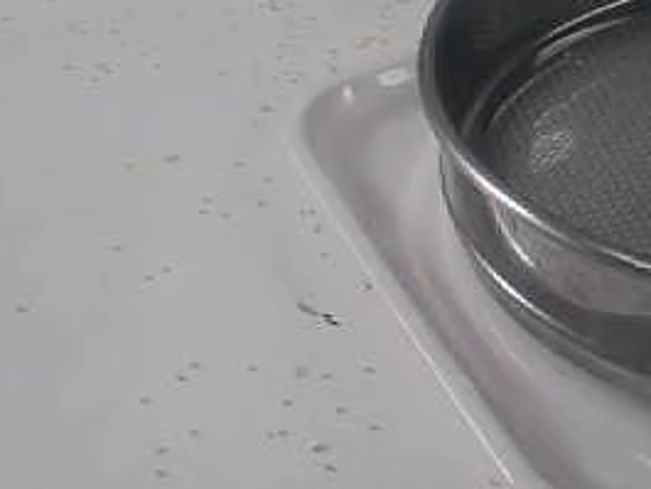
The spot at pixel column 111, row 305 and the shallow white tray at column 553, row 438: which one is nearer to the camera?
the shallow white tray at column 553, row 438
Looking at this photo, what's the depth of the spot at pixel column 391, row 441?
29.4cm
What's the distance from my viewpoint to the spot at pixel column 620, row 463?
28.0cm
